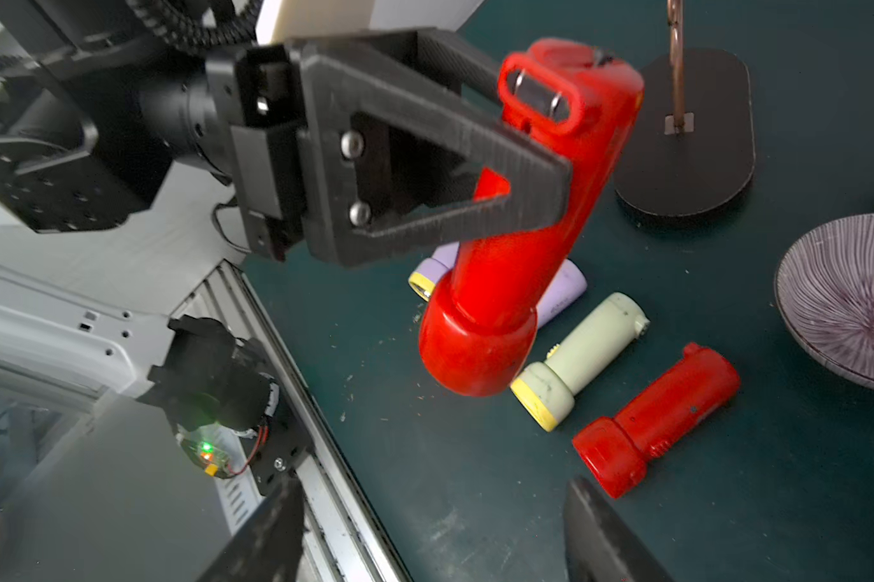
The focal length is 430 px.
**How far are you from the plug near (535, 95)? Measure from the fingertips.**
roughly 9.7 centimetres

